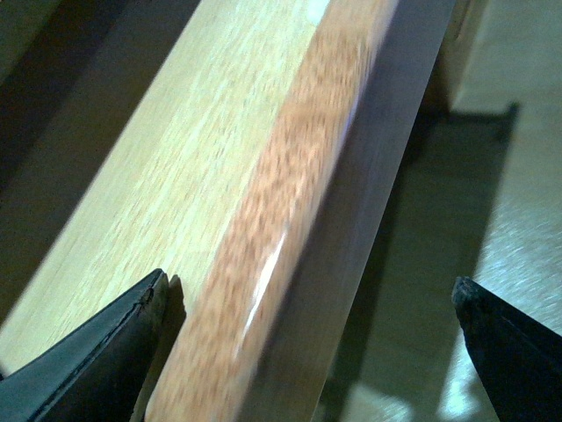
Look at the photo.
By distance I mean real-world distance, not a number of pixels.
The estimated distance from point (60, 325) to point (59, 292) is 13 millimetres.
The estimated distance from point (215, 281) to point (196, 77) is 96 millimetres.
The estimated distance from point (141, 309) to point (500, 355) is 87 millimetres.
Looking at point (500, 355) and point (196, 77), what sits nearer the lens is point (500, 355).
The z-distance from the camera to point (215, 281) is 77 millimetres.
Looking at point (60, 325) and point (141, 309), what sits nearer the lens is point (141, 309).
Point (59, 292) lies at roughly 124 millimetres from the camera.
